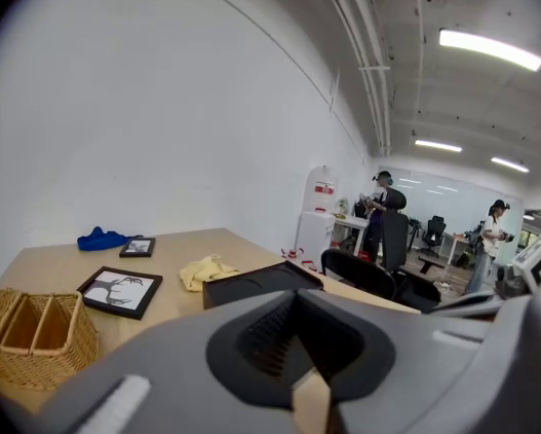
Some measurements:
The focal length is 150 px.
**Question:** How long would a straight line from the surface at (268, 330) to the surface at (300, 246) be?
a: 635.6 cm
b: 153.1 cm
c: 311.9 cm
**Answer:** b

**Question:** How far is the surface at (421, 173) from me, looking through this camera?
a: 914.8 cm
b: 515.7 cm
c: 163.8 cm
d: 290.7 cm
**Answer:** d

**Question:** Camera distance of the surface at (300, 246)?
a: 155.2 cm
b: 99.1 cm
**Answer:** a

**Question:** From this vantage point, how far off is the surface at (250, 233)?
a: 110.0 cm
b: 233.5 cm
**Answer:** a

